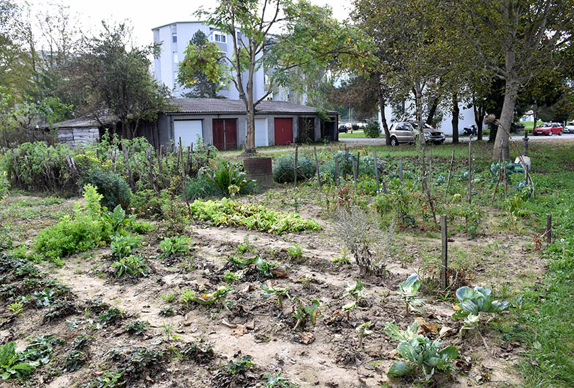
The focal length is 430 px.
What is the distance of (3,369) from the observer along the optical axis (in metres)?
2.96

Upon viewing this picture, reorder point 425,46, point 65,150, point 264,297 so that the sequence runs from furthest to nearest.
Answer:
1. point 425,46
2. point 65,150
3. point 264,297

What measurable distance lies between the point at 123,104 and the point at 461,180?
17612 mm

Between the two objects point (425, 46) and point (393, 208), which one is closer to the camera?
point (393, 208)

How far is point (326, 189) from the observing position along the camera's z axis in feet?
26.3

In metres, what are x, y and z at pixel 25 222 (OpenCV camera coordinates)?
(-4.69, 0.52, 7.67)

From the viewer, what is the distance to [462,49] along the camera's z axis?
13703 mm

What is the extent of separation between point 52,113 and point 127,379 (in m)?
22.3

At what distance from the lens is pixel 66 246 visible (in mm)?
5715

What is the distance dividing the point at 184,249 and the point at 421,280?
2964 millimetres

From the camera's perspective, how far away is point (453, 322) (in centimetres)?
350

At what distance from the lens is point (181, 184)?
9539 mm

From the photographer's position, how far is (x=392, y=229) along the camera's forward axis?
4.90 meters

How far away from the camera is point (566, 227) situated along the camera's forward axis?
5.84 metres

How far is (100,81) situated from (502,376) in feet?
71.6

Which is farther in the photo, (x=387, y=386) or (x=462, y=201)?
(x=462, y=201)

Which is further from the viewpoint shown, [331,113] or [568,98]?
[331,113]

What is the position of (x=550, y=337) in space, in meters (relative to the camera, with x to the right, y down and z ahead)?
(1.93, 1.05, 3.14)

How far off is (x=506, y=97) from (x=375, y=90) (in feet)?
39.1

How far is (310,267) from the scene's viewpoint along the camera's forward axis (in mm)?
4871

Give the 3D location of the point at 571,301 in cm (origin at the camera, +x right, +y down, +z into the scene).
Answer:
(242, 92, 364)

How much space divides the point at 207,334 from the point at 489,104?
21303mm

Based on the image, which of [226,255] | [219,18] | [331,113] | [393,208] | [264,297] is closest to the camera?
[264,297]
